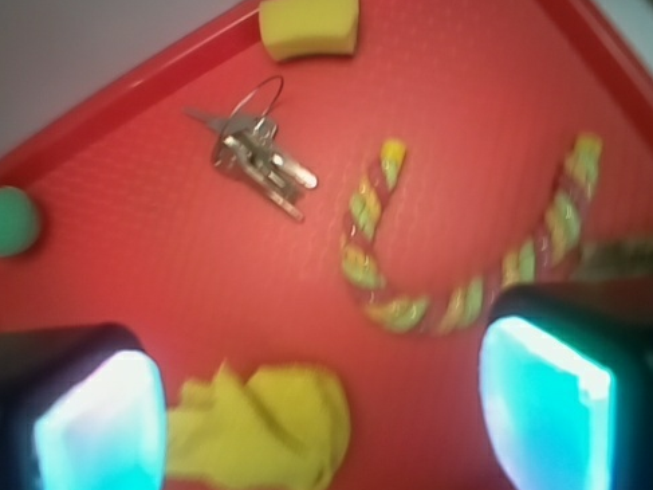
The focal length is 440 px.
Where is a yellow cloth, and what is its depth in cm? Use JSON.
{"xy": [263, 428], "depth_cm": 18.2}
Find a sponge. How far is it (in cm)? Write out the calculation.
Pixel: (311, 15)
Opposite edges: (259, 17), (358, 9)
Apparent span = √((358 - 259)² + (17 - 9)²) = 99 px
True span ≈ 5.3 cm
Distance = focal length × true span / apparent span = 440 × 5.3 / 99 = 23.6 cm
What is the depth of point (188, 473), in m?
0.193
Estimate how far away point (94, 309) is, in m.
0.250
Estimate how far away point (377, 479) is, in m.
0.215
